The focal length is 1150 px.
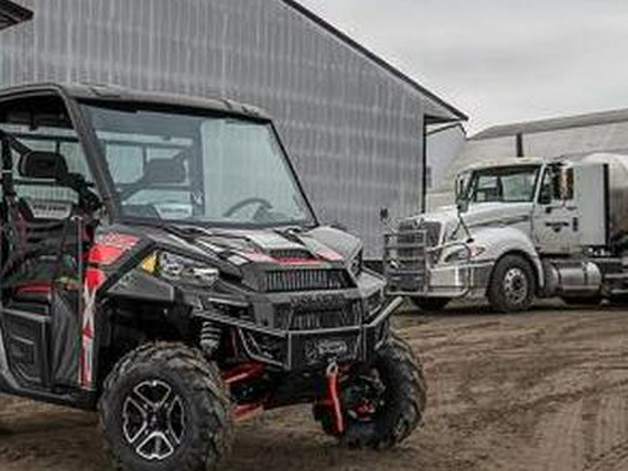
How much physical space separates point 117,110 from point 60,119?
0.50 m

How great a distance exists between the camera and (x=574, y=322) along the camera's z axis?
59.6 ft

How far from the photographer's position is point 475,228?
20584 millimetres

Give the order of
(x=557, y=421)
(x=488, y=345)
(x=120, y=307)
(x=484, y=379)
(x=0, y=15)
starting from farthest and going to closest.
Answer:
(x=0, y=15) → (x=488, y=345) → (x=484, y=379) → (x=557, y=421) → (x=120, y=307)

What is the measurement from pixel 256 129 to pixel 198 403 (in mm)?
2283

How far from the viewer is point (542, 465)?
7.44 m

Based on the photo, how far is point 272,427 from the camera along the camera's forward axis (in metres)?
8.77

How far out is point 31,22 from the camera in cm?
2268

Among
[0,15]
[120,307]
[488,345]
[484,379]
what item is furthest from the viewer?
[0,15]

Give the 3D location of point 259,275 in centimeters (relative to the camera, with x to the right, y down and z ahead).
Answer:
(-30, 22, 645)

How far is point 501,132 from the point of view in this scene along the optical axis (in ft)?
216

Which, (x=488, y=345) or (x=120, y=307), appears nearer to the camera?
(x=120, y=307)

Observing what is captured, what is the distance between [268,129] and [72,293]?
1.76 metres

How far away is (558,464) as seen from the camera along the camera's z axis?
7.48m

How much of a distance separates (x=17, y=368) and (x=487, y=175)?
15.7 m

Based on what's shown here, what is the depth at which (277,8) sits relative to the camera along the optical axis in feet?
91.0

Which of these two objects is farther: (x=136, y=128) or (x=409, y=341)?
(x=409, y=341)

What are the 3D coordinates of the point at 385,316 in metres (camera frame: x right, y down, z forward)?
(0.45, 0.51, 7.20)

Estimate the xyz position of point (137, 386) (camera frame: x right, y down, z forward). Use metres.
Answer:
(-0.97, 0.83, 6.39)

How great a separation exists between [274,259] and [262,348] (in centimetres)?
52

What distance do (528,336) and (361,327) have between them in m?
9.53

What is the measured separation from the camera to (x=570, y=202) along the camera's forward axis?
21.7m

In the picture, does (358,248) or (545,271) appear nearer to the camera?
(358,248)
